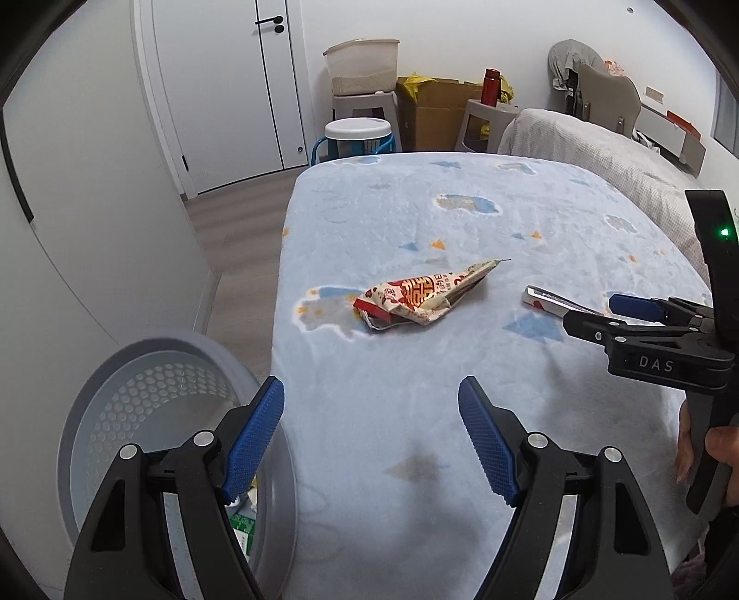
the surface at column 541, row 342 depth (m): 0.199
the bin at column 153, row 415 range from camera (m): 0.242
less depth (the surface at column 560, row 410 vs the surface at column 298, row 132): surface at column 560, row 410
the surface at column 427, row 287 depth (from camera) (m): 0.222
farther item, the surface at column 133, row 242 vs the surface at column 293, row 319: surface at column 133, row 242
